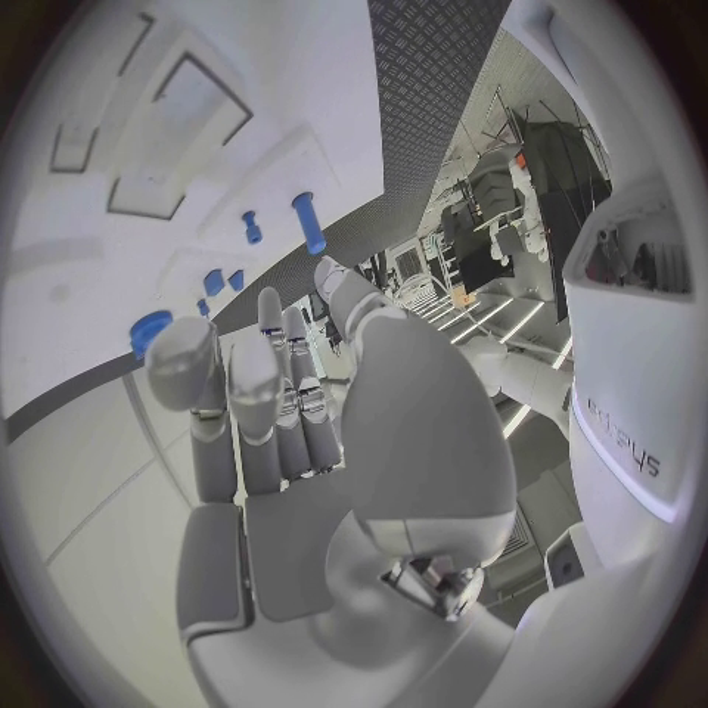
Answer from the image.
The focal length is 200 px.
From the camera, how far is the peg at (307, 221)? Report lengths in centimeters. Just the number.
15.3
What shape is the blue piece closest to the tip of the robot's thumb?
It is a cylinder with a slightly wider cap at one end.
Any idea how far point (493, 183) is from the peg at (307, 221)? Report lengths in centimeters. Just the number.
151.1
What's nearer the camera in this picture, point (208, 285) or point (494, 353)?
point (208, 285)
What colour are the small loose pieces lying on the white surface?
The small pieces on the white surface are blue.
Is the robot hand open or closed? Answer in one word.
Open
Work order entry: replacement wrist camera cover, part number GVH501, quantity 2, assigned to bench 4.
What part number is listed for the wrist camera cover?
Part number GVH501
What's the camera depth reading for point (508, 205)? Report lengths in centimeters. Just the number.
97.6
